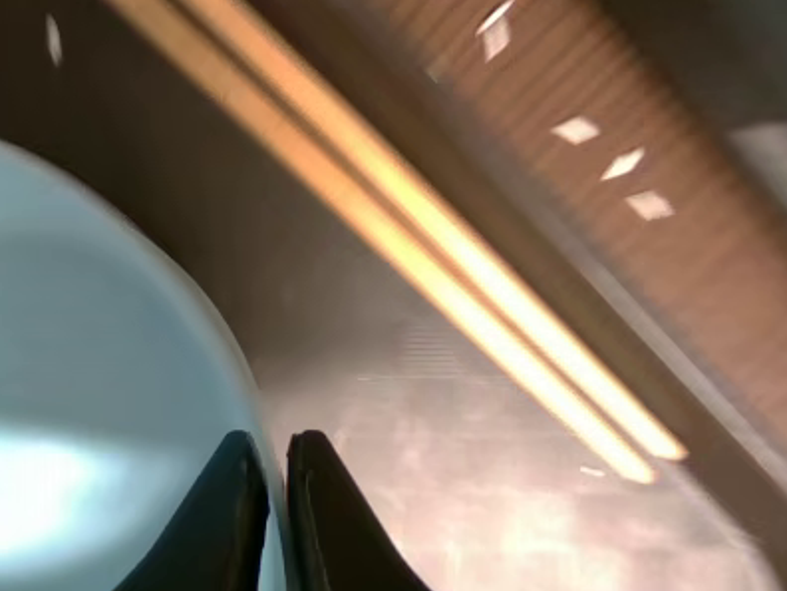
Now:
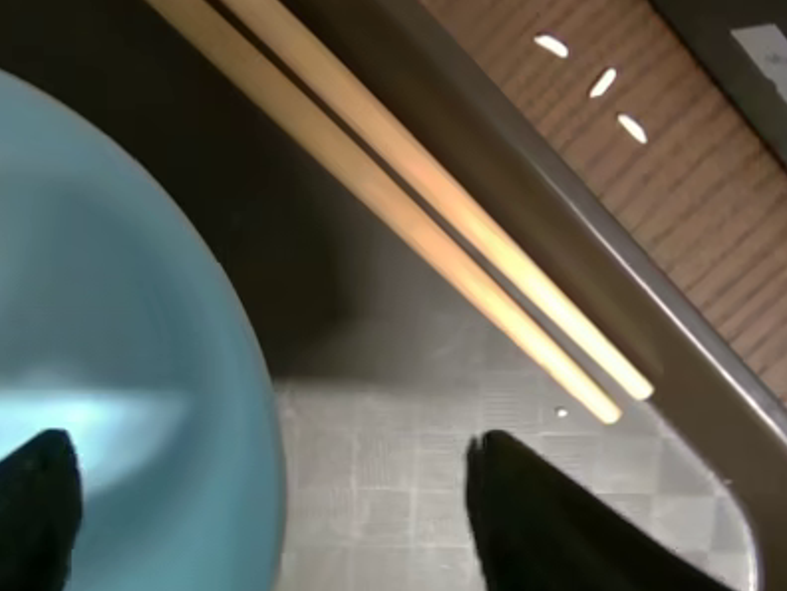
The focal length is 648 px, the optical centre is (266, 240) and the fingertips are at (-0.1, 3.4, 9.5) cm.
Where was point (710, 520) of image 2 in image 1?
[738, 575]
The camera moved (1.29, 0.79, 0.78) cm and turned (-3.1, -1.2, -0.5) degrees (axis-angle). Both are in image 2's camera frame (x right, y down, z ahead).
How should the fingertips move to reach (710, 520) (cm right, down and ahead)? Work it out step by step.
In image 1: (738, 575)
Lens distortion: small
Corrected for the turn = (738, 575) rotated by (3.1, 1.2, 0.5) degrees = (743, 541)
Parallax in x = 743 − 710 = 33 px
Pixels from centre = 743 − 266 = 477 px
Depth = (focal length × move right − pixels from centre × move ahead) / parallax = (648 × 1.29 − 477 × 0.78) / 33 = (835.92 − 372.06) / 33 = 463.86 / 33 = 14.1 cm
Right of the camera ≈ 9.8 cm
Down from the camera ≈ 6.2 cm
Offset = (right, down, depth) − fingertips = (9.8, 6.2, 14.1) − (-0.1, 3.4, 9.5) = (9.9, 2.8, 4.6) cm
Would closing now pinch that exact spot? no
